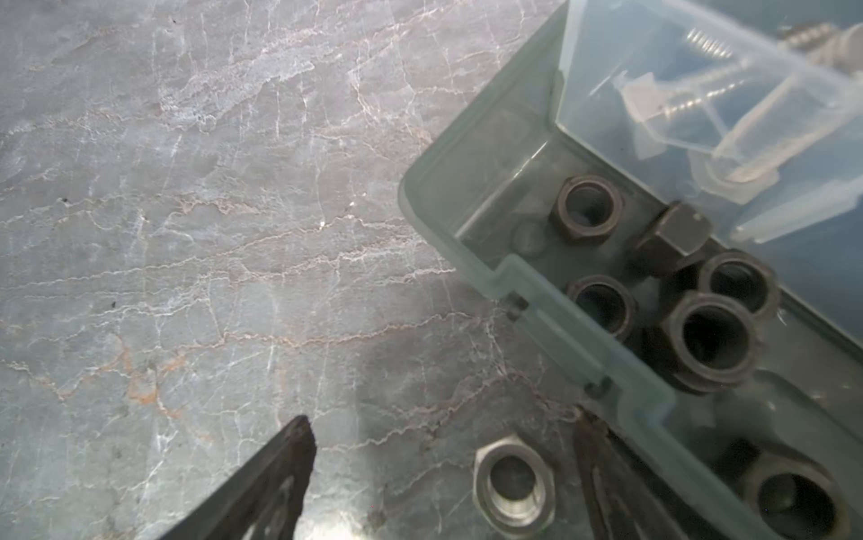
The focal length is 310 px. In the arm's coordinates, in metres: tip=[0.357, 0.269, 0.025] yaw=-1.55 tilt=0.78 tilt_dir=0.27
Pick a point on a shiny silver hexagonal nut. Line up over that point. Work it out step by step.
Shiny silver hexagonal nut: pixel (519, 514)
Spot straight below the gripper: (448, 423)
Error right in the picture ≈ 0.022 m
Error up in the picture ≈ -0.024 m
Picture right, in the arm's axes = (cos(yaw), sin(yaw)) = (cos(-1.55), sin(-1.55)) = (0.021, -1.000)
Picture up, in the arm's axes = (-sin(yaw), cos(yaw)) = (1.000, 0.021)
Move = error right · picture right + error up · picture up = 0.022 · (0.021, -1.000) + (-0.024) · (1.000, 0.021) = (-0.024, -0.023) m
New position = tip + move = (0.357, 0.269) + (-0.024, -0.023) = (0.333, 0.246) m
Distance to move = √((-0.024)² + (-0.023)²) = 0.033 m
Lined up already (within 0.02 m)? 0.033 ≥ 0.02, so no
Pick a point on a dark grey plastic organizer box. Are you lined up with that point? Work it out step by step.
Dark grey plastic organizer box: pixel (472, 205)
Spot straight below the gripper: (448, 423)
Error right in the picture ≈ 0.013 m
Error up in the picture ≈ 0.070 m
Picture right, in the arm's axes = (cos(yaw), sin(yaw)) = (cos(-1.55), sin(-1.55)) = (0.021, -1.000)
Picture up, in the arm's axes = (-sin(yaw), cos(yaw)) = (1.000, 0.021)
Move = error right · picture right + error up · picture up = 0.013 · (0.021, -1.000) + 0.070 · (1.000, 0.021) = (0.070, -0.012) m
New position = tip + move = (0.357, 0.269) + (0.070, -0.012) = (0.427, 0.257) m
Distance to move = √(0.070² + (-0.012)²) = 0.071 m
Lined up (within 0.02 m)? 0.071 ≥ 0.02, so no
